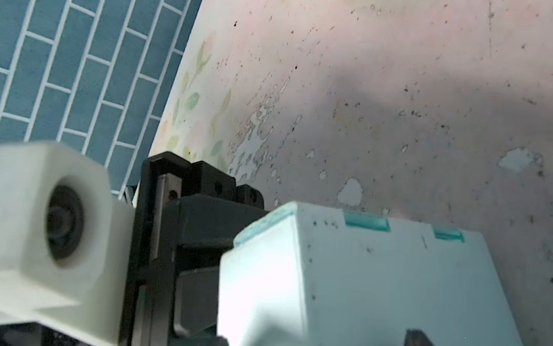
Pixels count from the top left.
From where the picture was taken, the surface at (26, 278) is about 9.0 cm away.
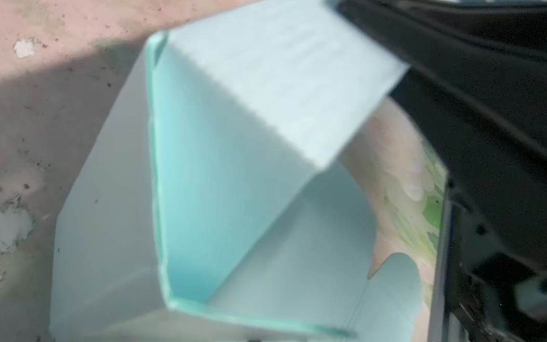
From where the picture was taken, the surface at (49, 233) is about 13.2 cm away.
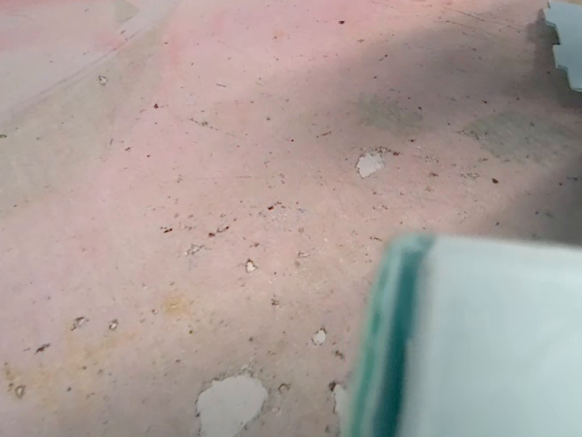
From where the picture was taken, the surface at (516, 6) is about 27.3 cm away.
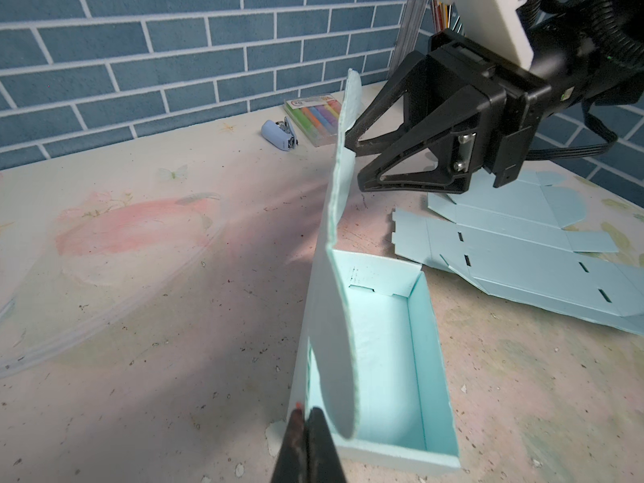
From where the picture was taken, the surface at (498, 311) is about 29.8 cm away.
